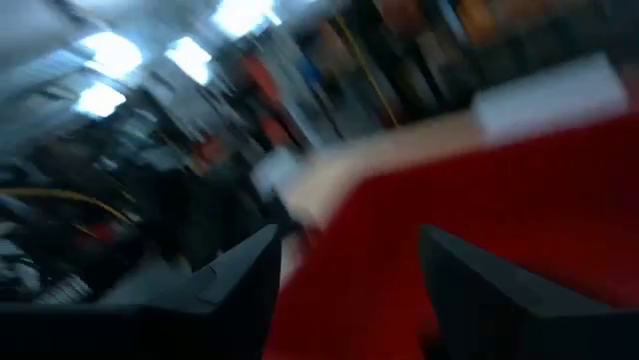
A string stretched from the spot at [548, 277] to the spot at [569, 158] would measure 18.3 centimeters.
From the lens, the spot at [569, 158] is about 46.6 centimeters away.
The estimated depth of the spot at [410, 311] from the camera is 59.2 centimeters.
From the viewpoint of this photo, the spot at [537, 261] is 52.4 centimeters away.
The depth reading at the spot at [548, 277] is 49.2 centimeters.
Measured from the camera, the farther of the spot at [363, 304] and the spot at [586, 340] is the spot at [363, 304].
